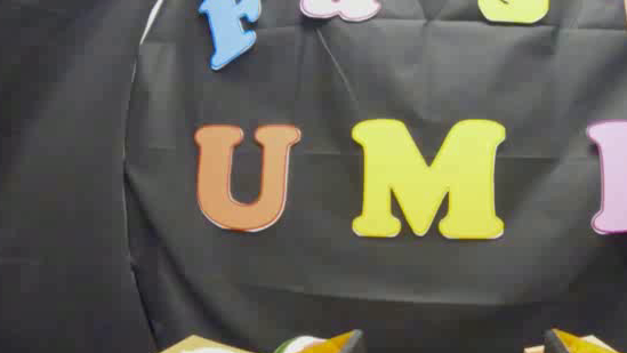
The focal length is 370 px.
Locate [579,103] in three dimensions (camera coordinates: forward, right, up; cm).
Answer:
(66.8, 59.5, 20.1)

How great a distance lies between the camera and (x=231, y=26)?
106.0 cm

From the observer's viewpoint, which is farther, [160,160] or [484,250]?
[160,160]

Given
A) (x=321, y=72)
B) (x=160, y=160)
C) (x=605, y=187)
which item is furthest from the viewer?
(x=160, y=160)

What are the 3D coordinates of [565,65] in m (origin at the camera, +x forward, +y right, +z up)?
(0.686, 0.574, 0.315)

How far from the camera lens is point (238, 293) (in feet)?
3.149

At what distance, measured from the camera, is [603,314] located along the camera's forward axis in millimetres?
611

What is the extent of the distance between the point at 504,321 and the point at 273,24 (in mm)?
1091

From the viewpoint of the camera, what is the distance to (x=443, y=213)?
78.2cm

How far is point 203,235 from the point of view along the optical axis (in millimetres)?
1012

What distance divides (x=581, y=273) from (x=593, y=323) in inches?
6.46

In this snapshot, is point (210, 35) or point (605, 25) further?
point (210, 35)

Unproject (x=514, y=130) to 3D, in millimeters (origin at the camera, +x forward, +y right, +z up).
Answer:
(727, 442, 120)

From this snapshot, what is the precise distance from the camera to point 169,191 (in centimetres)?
104.8

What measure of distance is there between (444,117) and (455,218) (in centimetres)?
26.7

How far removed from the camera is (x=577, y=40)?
675 millimetres

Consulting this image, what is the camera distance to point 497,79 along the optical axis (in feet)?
2.449

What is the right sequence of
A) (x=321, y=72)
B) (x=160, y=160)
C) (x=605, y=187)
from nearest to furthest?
(x=605, y=187), (x=321, y=72), (x=160, y=160)

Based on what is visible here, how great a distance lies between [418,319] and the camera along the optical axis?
77.4cm

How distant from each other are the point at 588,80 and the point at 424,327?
0.792m

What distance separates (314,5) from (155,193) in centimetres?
76.6

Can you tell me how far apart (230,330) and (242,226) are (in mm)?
352
